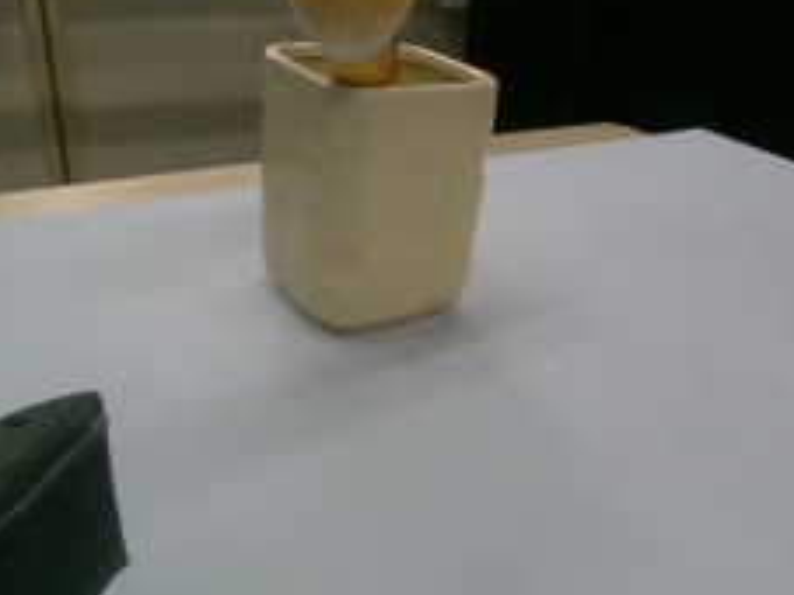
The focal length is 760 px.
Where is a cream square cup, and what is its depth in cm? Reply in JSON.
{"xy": [372, 152], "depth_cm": 29.1}
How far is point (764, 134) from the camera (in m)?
1.192
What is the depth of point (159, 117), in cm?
150.3
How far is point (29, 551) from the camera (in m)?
0.072
